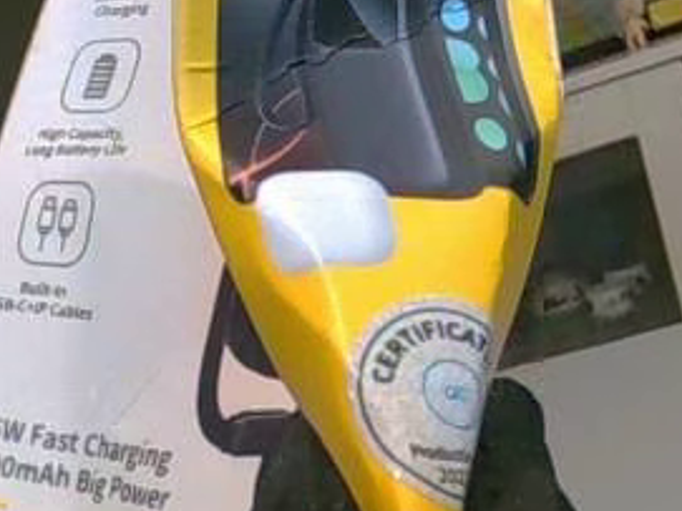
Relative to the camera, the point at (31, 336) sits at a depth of 14.7 centimetres.
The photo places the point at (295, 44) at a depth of 9.9 centimetres.
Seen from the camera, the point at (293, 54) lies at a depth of 9.9 centimetres.
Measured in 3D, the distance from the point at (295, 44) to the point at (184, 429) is 5.5 centimetres.
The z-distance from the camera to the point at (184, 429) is 13.0 centimetres.
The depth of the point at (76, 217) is 15.0 centimetres.
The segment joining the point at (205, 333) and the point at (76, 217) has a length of 3.2 centimetres.
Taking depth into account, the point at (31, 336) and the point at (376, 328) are 8.5 centimetres apart.
